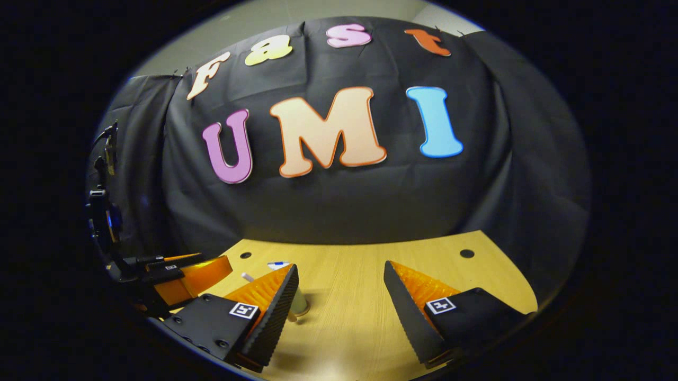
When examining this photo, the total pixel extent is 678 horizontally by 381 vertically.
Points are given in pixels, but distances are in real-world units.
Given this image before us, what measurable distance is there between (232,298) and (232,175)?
0.69 meters

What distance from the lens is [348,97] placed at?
0.50 m

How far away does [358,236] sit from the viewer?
0.66 m

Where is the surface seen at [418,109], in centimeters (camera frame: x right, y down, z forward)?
(27.5, -33.7, 48.0)

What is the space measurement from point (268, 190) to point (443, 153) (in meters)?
0.69

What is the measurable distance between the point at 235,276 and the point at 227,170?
0.49 meters

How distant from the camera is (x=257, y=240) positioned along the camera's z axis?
75.4 cm

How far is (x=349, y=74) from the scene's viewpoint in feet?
1.59

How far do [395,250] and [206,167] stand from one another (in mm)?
896

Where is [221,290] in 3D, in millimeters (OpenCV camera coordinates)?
(-408, 373, 386)

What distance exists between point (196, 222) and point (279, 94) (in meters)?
0.80

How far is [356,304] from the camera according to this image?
1.152 ft

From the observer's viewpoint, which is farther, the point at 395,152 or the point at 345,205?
the point at 345,205

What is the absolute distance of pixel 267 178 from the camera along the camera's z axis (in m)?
0.62

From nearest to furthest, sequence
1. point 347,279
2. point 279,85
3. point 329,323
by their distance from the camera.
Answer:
point 329,323 → point 347,279 → point 279,85

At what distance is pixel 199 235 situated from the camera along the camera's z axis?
670 millimetres

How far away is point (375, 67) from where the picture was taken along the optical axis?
459mm

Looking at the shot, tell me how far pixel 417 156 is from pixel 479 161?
28.3 cm

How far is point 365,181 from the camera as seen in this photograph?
22.82 inches

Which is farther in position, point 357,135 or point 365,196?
point 365,196

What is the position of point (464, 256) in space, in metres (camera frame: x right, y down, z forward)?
(0.417, 0.234, 0.421)

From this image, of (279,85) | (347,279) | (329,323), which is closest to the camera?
(329,323)

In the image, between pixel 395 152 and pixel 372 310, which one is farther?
pixel 395 152
